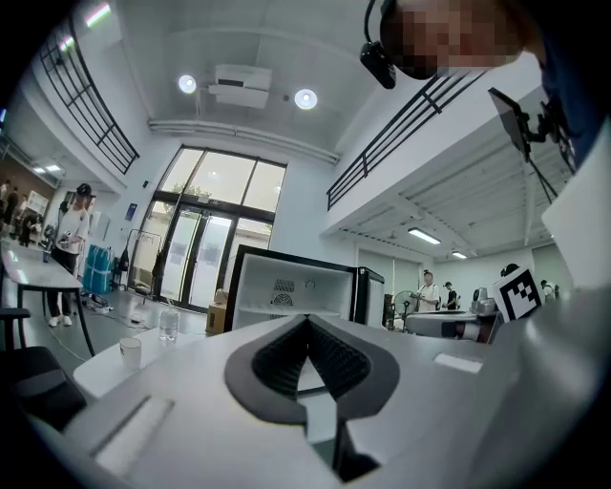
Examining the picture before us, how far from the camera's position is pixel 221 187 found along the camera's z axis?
3.23 metres

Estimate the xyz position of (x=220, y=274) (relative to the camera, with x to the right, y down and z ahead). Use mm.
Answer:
(-1939, 650, 2941)

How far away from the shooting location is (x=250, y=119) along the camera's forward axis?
118.27 inches

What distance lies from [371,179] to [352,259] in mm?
2083

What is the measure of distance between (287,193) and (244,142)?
1.88m

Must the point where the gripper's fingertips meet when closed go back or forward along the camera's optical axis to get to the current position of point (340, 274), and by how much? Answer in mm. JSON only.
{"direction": "forward", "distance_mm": 382}

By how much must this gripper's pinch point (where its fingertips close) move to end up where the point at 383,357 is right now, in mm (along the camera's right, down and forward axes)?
(24, -7, -63)

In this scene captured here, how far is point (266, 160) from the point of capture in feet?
12.27

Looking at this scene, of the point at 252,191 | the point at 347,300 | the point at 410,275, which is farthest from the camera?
the point at 410,275

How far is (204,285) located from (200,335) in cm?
129.2

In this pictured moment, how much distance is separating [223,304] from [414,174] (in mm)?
3419

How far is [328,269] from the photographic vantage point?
1.528ft

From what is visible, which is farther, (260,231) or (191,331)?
(260,231)

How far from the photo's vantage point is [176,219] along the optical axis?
2.80 meters

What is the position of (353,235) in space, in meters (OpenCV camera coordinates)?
(1.239, -0.270, 3.658)

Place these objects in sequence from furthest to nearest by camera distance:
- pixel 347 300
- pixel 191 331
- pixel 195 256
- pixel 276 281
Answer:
pixel 195 256
pixel 191 331
pixel 276 281
pixel 347 300

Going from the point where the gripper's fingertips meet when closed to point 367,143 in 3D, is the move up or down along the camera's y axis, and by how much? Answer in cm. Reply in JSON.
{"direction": "up", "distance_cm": 209.7}

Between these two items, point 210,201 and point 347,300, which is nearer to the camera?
point 347,300

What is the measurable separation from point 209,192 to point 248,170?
46.98 inches

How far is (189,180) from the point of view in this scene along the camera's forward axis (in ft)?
9.69

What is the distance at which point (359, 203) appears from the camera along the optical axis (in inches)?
86.08

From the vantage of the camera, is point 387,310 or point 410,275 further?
point 410,275

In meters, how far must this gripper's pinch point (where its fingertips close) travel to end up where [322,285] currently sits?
0.56

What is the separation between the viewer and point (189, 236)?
2869mm

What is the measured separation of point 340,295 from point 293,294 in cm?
20.6

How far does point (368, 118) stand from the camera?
2507 mm

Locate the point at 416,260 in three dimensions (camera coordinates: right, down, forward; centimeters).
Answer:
(376.1, 49.5, 421.1)
